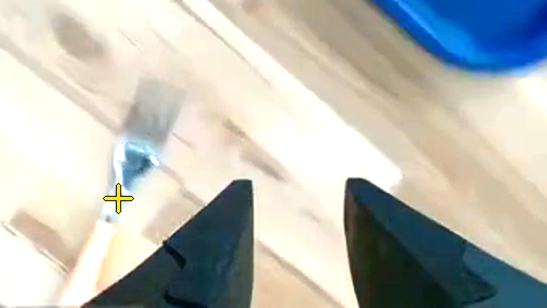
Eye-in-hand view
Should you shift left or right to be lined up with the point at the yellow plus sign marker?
To bring the tool in line with the point at the yellow plus sign marker, nudge it left.
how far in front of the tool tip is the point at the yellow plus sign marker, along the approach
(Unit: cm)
The approach depth from the fingertips to the point at the yellow plus sign marker is about 17.6 centimetres.
